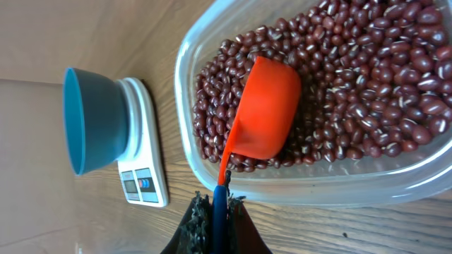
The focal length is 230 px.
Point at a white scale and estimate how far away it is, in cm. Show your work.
Position in the image: (140, 168)
Endpoints: (126, 77), (146, 205)
Apparent span = sqrt((146 - 126)^2 + (205 - 77)^2) = 130 px
Physical span: about 21.3 cm
Distance from the camera = focal length * physical span / apparent span = 230 * 21.3 / 130 = 37.7 cm
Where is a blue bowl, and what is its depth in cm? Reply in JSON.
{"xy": [94, 111], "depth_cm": 29.9}
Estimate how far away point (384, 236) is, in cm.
14.2
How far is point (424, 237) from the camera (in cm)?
12.8
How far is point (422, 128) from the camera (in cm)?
9.5
